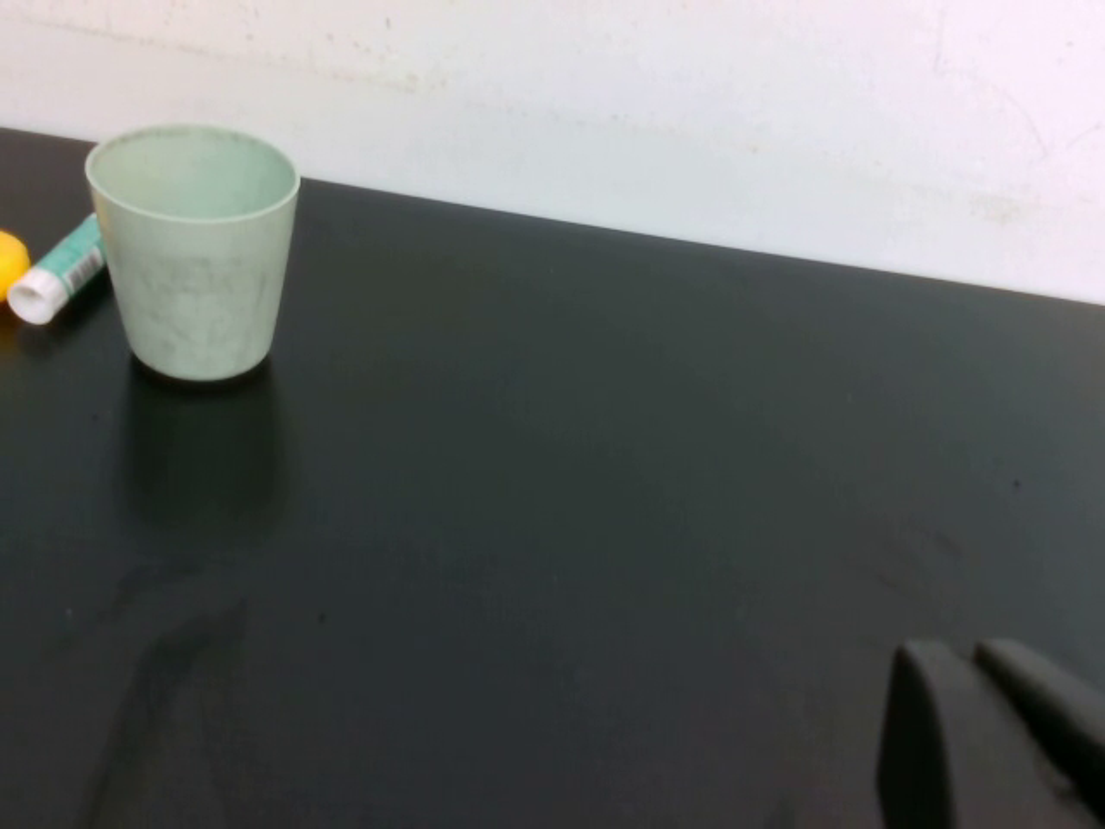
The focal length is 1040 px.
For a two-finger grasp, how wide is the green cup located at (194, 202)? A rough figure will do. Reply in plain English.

For the green cup located at (194, 202), the width is 7 centimeters.

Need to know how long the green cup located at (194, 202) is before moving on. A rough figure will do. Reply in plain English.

The estimated length of the green cup located at (194, 202) is 11 centimeters.

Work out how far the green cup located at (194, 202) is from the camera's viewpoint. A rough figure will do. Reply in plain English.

Looking through the camera, the green cup located at (194, 202) is about 47 centimeters away.

